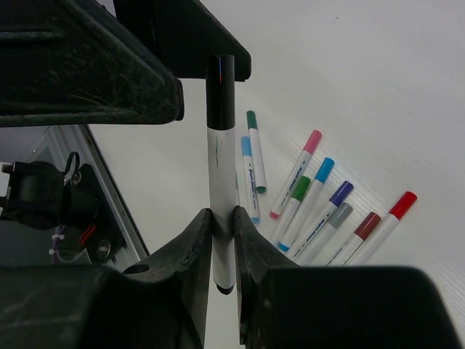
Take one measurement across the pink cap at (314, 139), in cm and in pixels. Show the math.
Actual span ≈ 2.9 cm
Edges: (308, 151), (319, 131)
Apparent span = √((319 - 308)² + (151 - 131)²) = 23 px
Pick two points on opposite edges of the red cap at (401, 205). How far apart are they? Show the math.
Actual span ≈ 2.9 cm
Edges: (394, 215), (413, 193)
Apparent span = √((413 - 394)² + (215 - 193)²) = 29 px
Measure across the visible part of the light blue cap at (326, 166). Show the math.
Actual span ≈ 3.0 cm
Edges: (319, 180), (331, 159)
Apparent span = √((331 - 319)² + (180 - 159)²) = 24 px
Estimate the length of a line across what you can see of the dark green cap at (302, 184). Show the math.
Actual span ≈ 3.0 cm
Edges: (296, 199), (306, 176)
Apparent span = √((306 - 296)² + (199 - 176)²) = 25 px
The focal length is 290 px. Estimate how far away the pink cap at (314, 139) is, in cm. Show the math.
Depth = focal length × actual span / apparent span = 290 × 2.9 / 23 = 36.6 cm
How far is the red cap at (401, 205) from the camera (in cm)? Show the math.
Depth = focal length × actual span / apparent span = 290 × 2.9 / 29 = 29.0 cm
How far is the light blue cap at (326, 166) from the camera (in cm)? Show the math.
Depth = focal length × actual span / apparent span = 290 × 3.0 / 24 = 36.2 cm
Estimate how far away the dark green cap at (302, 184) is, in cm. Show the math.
Depth = focal length × actual span / apparent span = 290 × 3.0 / 25 = 34.8 cm
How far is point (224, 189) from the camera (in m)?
0.133
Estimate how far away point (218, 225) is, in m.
0.139
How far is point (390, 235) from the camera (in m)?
0.293
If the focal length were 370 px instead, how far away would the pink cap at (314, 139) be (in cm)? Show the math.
Depth = focal length × actual span / apparent span = 370 × 2.9 / 23 = 46.7 cm
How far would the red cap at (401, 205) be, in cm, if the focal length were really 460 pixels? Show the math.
Depth = focal length × actual span / apparent span = 460 × 2.9 / 29 = 46.0 cm
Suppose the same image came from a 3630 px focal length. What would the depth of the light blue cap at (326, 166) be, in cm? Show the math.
Depth = focal length × actual span / apparent span = 3630 × 3.0 / 24 = 453.8 cm
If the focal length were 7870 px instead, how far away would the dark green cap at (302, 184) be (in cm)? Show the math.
Depth = focal length × actual span / apparent span = 7870 × 3.0 / 25 = 944.4 cm
